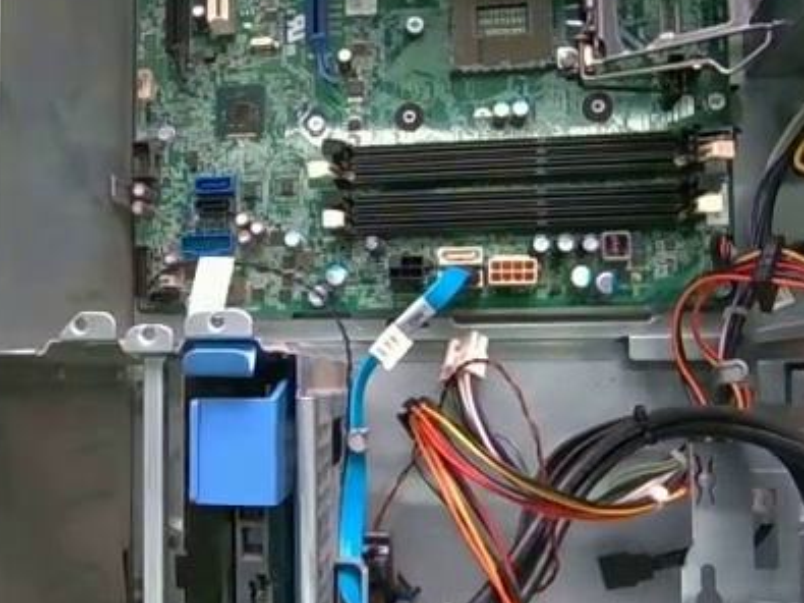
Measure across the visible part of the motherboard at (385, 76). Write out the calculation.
Real size ≈ 24.2 cm
Endpoints: (137, 76), (731, 76)
Apparent size = 731 - 137 = 594 px
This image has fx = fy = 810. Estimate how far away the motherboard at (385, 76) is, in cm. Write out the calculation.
Distance = focal length × real size / apparent size = 810 × 24.2 / 594 = 33.0 cm
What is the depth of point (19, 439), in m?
0.26
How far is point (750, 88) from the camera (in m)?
0.32
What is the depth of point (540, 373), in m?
0.33
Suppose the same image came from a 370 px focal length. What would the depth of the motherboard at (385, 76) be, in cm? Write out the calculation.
Distance = focal length × real size / apparent size = 370 × 24.2 / 594 = 15.1 cm
